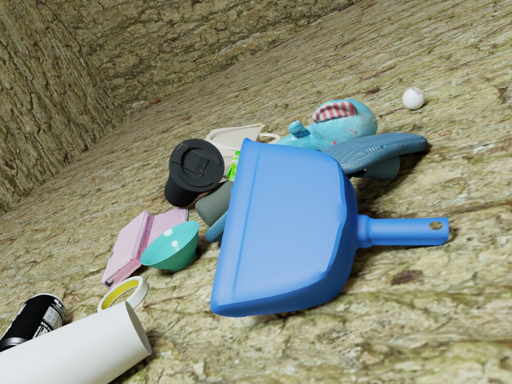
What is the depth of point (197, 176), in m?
0.960
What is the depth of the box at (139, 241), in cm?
102.3
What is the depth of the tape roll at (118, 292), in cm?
86.0
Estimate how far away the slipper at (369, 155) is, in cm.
73.7
